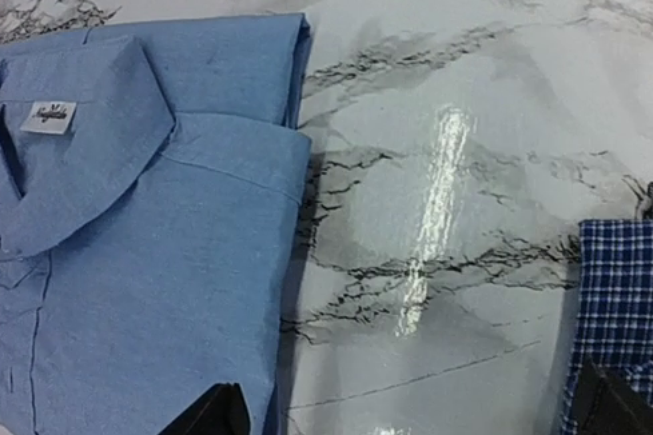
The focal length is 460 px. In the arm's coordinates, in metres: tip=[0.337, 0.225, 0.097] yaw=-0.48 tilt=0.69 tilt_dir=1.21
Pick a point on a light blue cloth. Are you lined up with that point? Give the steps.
Light blue cloth: pixel (138, 228)
Spot straight below the gripper: (420, 354)
Error right in the picture ≈ -0.116 m
Error up in the picture ≈ 0.050 m
Picture right, in the arm's axes = (cos(yaw), sin(yaw)) = (cos(-0.48), sin(-0.48)) = (0.887, -0.462)
Picture up, in the arm's axes = (-sin(yaw), cos(yaw)) = (0.462, 0.887)
Move = error right × picture right + error up × picture up = -0.116 × (0.887, -0.462) + 0.050 × (0.462, 0.887) = (-0.080, 0.098) m
Goal = tip + move = (0.337, 0.225) + (-0.080, 0.098) = (0.257, 0.323) m
Length of the move = √((-0.080)² + 0.098²) = 0.127 m
Lined up (within 0.02 m)? 0.127 ≥ 0.02, so no
